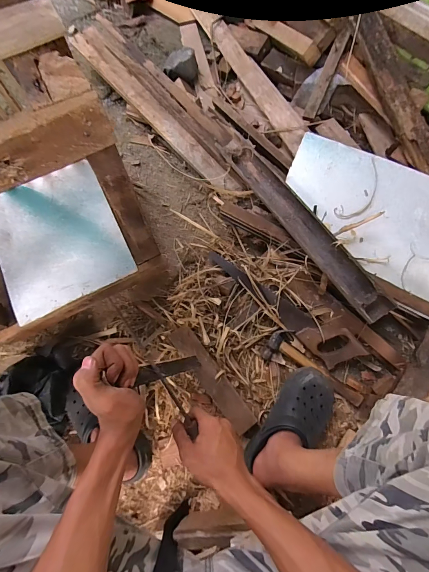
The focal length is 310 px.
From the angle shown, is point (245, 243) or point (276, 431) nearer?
point (276, 431)

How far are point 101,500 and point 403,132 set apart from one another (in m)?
0.958

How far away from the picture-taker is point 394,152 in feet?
2.720

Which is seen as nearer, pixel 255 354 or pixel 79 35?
pixel 255 354

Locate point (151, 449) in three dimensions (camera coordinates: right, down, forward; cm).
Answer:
(-14.5, 37.8, 71.8)

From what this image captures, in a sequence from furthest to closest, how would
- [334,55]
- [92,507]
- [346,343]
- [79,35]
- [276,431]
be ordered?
1. [79,35]
2. [334,55]
3. [346,343]
4. [276,431]
5. [92,507]

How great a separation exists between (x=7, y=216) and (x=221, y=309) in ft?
1.878

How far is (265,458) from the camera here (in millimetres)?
624

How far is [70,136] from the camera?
1.052 ft

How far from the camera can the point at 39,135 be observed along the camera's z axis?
0.305 metres

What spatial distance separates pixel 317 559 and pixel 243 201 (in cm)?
72.8

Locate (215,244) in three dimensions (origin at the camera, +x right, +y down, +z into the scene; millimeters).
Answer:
(3, -104, 787)

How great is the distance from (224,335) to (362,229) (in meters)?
0.423

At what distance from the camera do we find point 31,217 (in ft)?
2.490

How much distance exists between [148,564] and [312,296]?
0.578 meters

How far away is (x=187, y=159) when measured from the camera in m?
0.886

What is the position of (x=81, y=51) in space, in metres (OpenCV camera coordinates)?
(-0.409, -0.723, 0.959)

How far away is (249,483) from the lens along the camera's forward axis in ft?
1.282

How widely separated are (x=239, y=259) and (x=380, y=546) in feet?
1.876

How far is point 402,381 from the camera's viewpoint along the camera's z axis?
25.93 inches

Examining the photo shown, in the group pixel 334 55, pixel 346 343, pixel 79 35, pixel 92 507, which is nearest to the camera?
pixel 92 507

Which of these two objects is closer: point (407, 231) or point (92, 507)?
point (92, 507)

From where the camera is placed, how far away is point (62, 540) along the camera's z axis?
0.982ft
